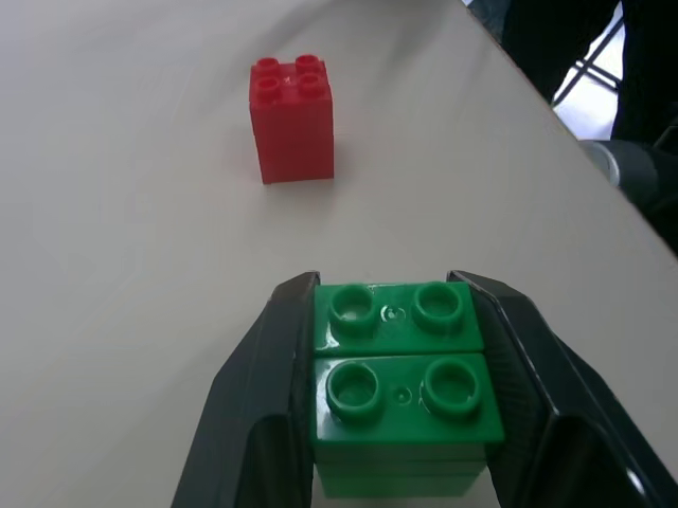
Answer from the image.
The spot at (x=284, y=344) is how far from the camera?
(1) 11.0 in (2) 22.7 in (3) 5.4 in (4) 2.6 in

4

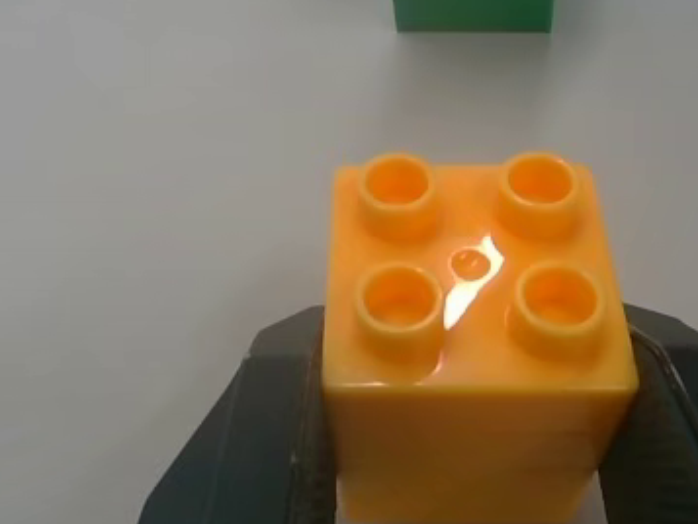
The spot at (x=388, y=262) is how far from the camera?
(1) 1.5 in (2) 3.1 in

2

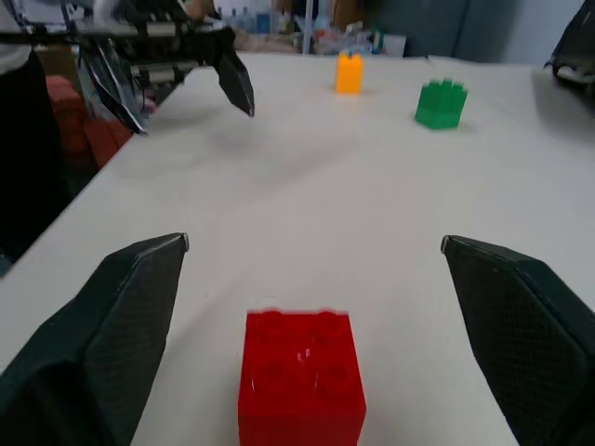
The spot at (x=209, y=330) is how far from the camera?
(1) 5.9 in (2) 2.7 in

1

